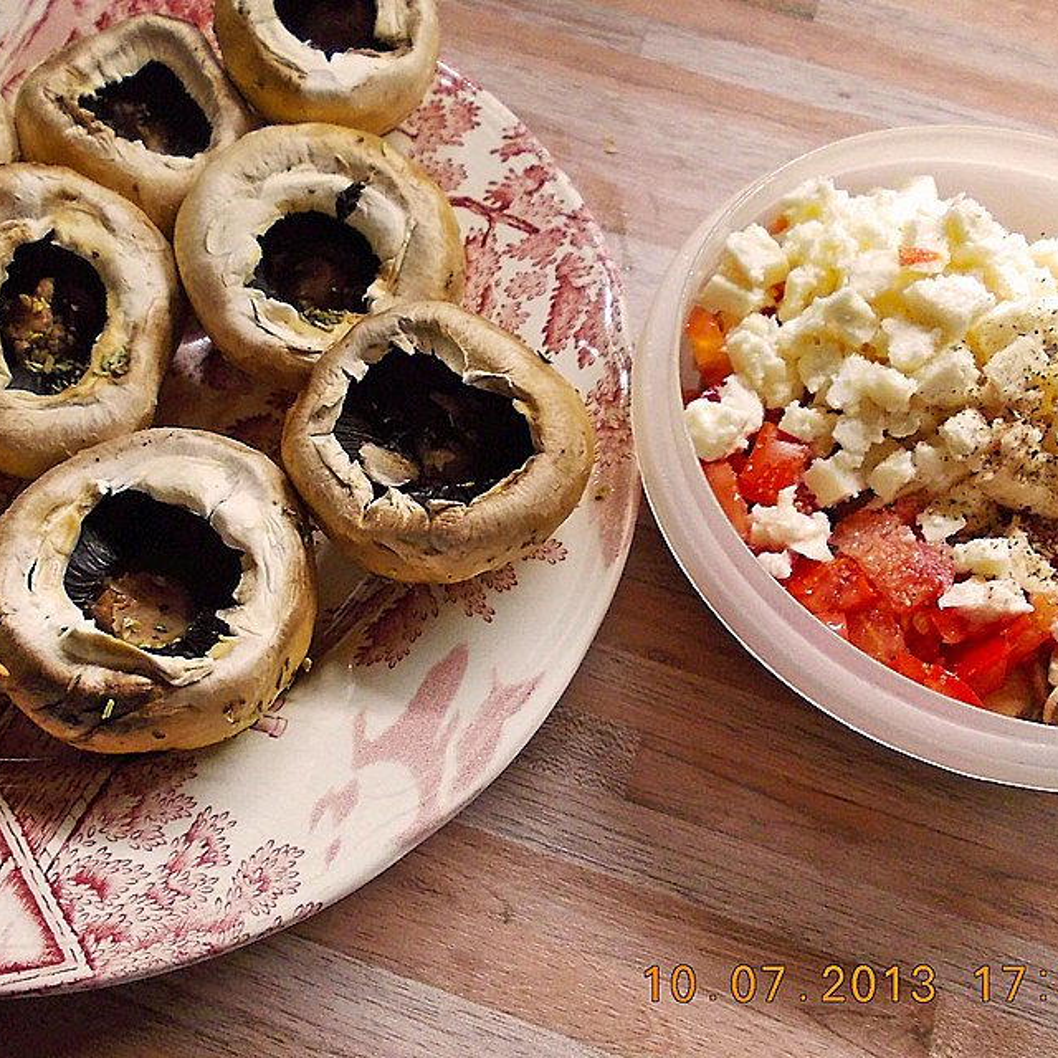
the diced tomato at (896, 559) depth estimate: 35 cm
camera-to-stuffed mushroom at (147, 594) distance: 33 cm
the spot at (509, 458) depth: 33 cm
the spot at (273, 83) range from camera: 36 cm
